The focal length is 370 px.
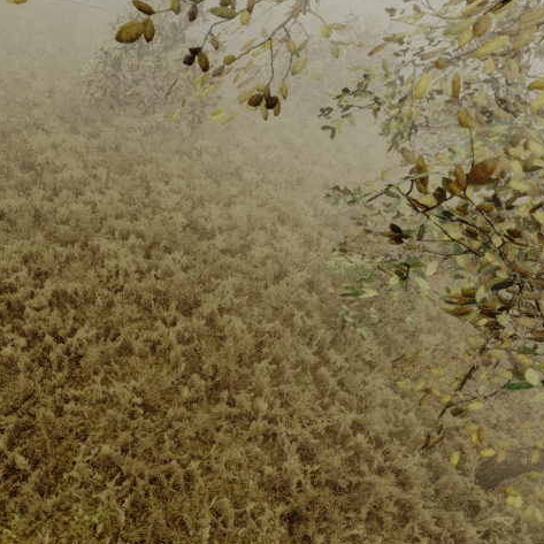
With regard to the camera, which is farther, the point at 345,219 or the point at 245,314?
the point at 345,219

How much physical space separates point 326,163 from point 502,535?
31.3 ft

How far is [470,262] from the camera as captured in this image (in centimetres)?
280

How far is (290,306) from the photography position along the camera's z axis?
7.23 meters

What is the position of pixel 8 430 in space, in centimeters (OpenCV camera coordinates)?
(-327, 196, 443)

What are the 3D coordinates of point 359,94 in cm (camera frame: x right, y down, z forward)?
(75, -155, 318)

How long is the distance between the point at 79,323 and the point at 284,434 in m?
3.66

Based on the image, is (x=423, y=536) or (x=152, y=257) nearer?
(x=423, y=536)

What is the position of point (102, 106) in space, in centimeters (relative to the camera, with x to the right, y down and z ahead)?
(-494, -484, 999)

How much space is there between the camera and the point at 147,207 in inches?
326

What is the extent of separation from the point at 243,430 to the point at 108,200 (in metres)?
5.45

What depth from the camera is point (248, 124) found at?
1250 centimetres

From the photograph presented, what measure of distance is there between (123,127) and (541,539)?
11.8m

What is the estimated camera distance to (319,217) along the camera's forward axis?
9.68m

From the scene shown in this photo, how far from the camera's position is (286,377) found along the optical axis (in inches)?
247

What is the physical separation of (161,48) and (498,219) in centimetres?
999

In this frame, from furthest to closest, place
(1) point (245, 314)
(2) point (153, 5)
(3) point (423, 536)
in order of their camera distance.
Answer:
(2) point (153, 5), (1) point (245, 314), (3) point (423, 536)

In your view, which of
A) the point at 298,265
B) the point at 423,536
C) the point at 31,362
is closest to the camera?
the point at 31,362

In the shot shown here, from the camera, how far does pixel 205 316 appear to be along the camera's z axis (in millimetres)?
6526

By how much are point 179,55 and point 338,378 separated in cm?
926

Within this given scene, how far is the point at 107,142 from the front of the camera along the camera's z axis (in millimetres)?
9300

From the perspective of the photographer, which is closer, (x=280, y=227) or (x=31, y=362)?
(x=31, y=362)

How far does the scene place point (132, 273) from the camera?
258 inches
